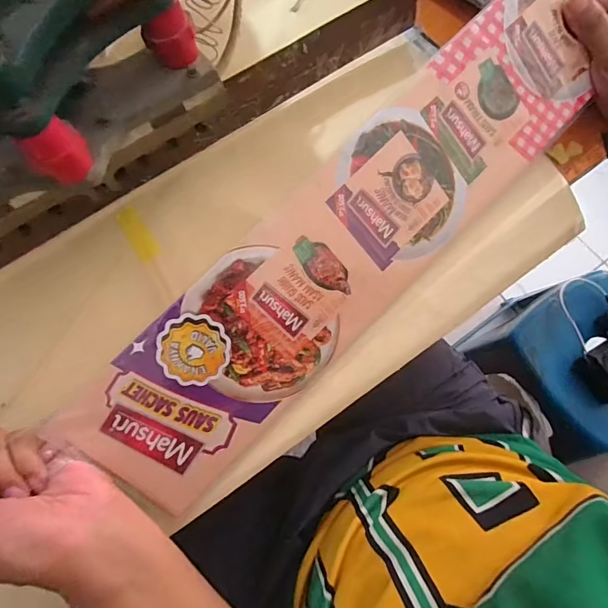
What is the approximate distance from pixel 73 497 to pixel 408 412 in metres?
0.352

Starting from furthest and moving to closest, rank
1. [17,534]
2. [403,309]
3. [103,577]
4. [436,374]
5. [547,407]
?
1. [547,407]
2. [436,374]
3. [403,309]
4. [103,577]
5. [17,534]

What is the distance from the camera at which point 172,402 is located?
1.086 ft

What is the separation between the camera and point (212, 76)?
33.6 centimetres

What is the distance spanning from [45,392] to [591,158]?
560mm

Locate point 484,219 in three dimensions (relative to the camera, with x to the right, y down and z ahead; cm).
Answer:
(16.5, -7.8, 38.0)

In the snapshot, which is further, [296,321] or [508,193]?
[508,193]

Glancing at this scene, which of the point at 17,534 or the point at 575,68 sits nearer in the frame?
the point at 17,534

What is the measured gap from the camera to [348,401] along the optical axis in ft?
1.233

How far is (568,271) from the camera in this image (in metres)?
1.220

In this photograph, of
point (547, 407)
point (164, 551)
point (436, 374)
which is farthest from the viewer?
point (547, 407)

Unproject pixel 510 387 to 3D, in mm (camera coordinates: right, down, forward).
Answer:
(315, 126, 644)

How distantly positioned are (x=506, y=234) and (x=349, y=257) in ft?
0.540

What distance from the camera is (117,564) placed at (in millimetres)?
296

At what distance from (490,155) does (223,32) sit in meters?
0.258

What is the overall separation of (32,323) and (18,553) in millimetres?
201

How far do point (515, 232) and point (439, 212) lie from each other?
0.303 feet

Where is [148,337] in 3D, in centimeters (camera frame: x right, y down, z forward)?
(-11.2, 2.3, 31.4)

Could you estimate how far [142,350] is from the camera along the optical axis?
314mm

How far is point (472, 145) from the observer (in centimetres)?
35.9

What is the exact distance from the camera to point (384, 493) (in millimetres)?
378

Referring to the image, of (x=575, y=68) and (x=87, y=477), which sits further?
(x=575, y=68)

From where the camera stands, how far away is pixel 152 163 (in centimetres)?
39.9
